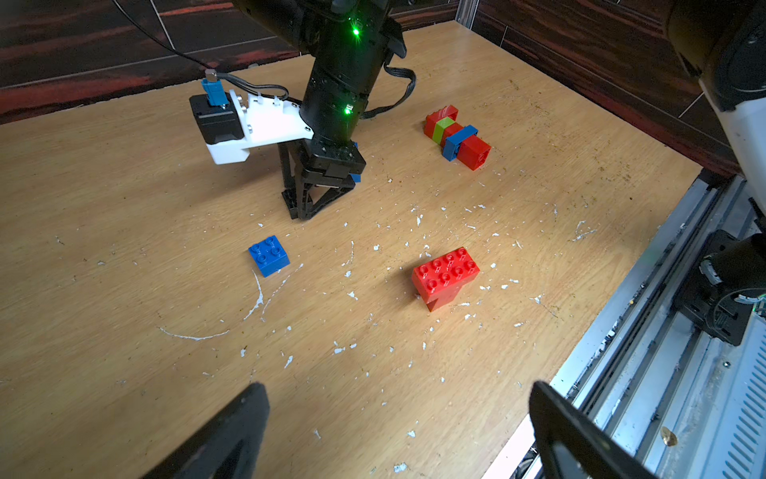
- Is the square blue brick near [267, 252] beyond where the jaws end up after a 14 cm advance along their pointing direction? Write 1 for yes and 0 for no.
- 1
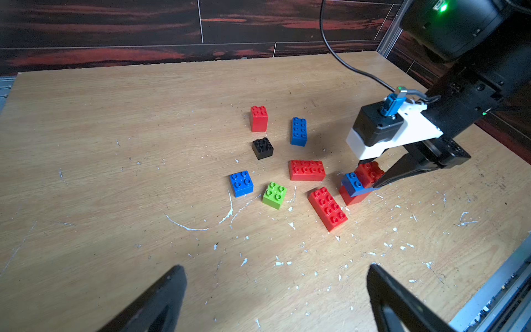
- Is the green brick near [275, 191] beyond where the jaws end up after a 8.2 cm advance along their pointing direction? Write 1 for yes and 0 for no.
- 1
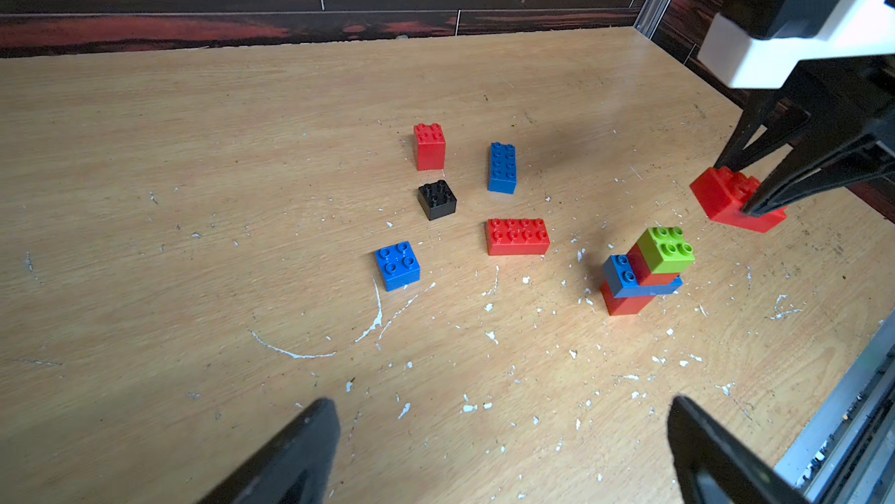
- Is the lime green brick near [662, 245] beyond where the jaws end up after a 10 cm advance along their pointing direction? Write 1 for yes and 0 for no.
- 1
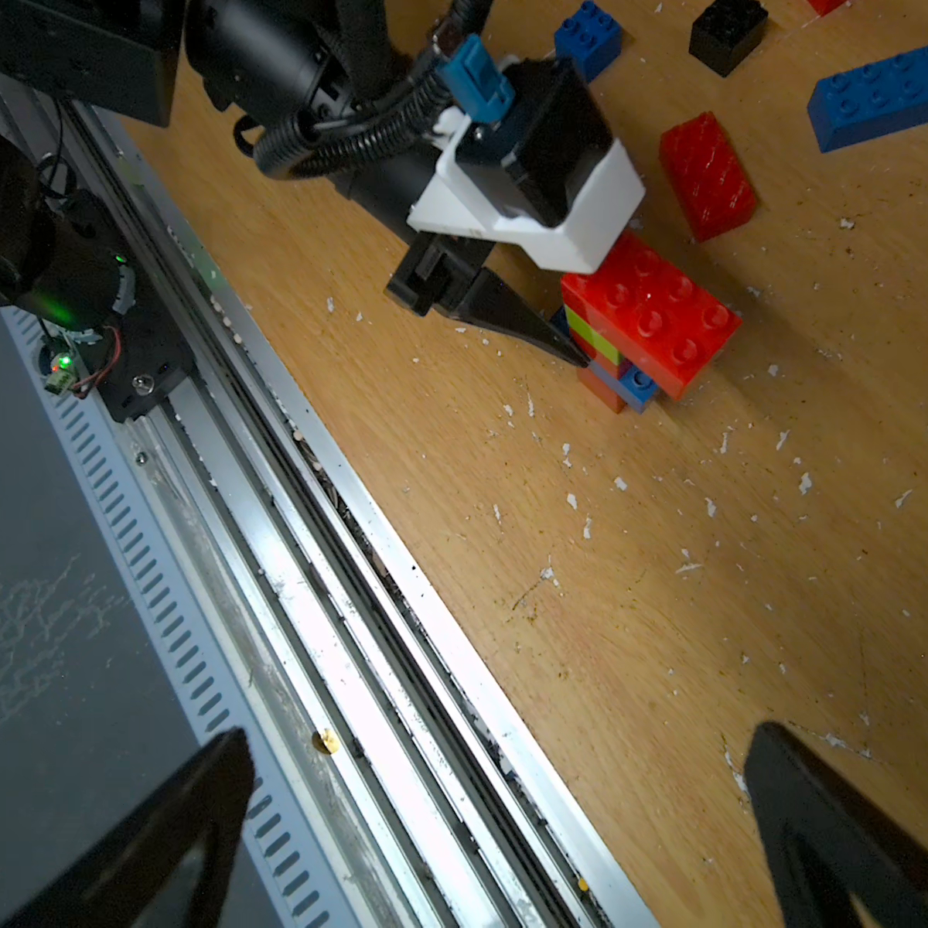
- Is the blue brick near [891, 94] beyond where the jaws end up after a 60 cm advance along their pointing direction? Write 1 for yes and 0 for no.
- 0
